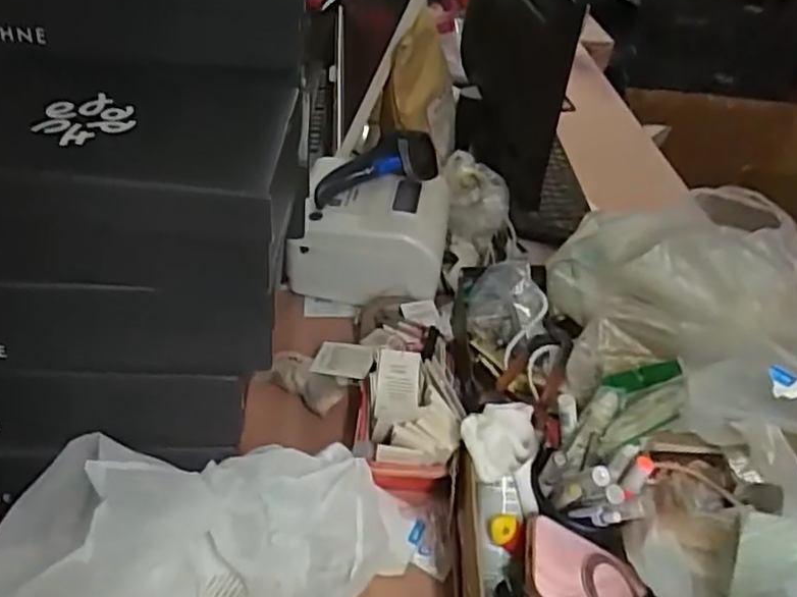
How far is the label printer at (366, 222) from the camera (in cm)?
89.4
